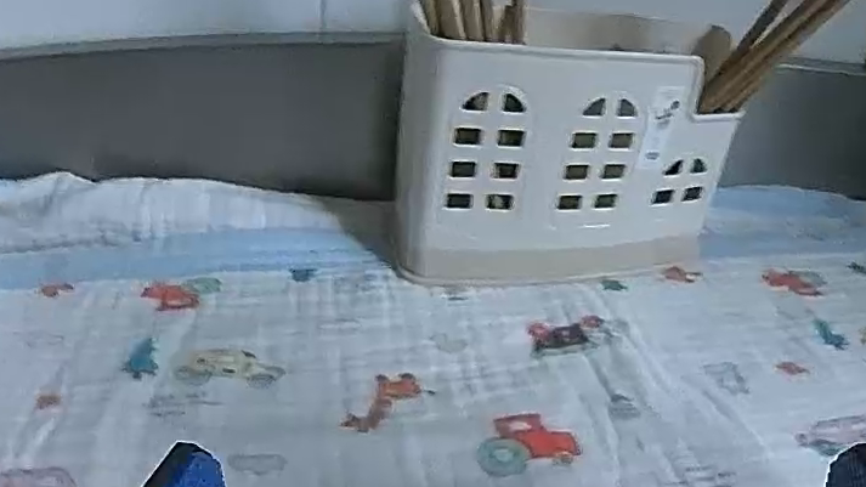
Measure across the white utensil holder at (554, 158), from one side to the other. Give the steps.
Physical size ≈ 15.4 cm
Edges: (568, 13), (568, 278)
Size in the image = 278 − 13 = 265 px
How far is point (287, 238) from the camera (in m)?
0.424
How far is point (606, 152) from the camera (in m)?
0.400
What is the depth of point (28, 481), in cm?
24.6
